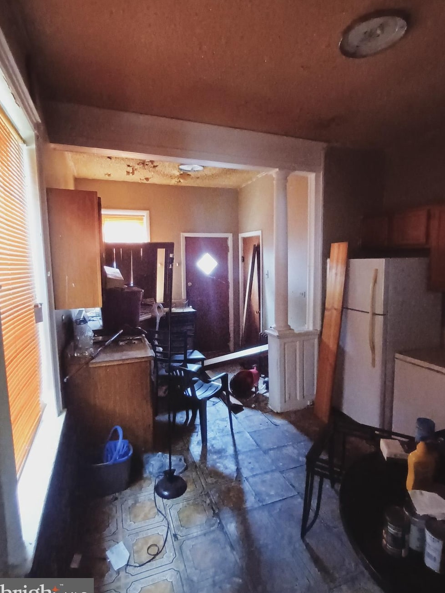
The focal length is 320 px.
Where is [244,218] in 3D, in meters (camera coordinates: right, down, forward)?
(0.35, -1.24, 5.07)

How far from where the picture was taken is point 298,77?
6.21ft

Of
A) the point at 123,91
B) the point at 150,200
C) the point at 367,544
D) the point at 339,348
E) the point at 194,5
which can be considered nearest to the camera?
the point at 367,544

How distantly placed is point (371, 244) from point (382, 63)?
1643mm

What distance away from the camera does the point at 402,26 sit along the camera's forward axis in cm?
147

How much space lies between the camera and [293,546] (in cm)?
167

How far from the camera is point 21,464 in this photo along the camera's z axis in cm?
135

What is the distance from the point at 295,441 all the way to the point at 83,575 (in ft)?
5.60

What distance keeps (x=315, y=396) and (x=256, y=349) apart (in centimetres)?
113

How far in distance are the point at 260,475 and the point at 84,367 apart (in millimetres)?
1451

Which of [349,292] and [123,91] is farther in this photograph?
[349,292]

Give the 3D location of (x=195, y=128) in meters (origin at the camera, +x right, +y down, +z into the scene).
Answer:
(-0.22, -1.34, 2.55)

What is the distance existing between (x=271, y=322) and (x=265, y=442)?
208 cm

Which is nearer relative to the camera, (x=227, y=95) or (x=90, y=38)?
(x=90, y=38)

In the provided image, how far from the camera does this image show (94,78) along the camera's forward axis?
1.91 m

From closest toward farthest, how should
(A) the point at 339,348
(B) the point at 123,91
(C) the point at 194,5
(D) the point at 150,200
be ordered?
(C) the point at 194,5 < (B) the point at 123,91 < (A) the point at 339,348 < (D) the point at 150,200

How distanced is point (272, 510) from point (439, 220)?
2401 millimetres

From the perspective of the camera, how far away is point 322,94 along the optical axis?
210cm

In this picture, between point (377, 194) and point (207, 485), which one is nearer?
point (207, 485)

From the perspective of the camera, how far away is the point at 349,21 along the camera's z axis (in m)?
1.46

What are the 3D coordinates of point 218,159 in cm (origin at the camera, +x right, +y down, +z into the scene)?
(-4, -114, 266)

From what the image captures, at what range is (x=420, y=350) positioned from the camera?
2616mm

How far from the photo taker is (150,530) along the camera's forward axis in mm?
1786
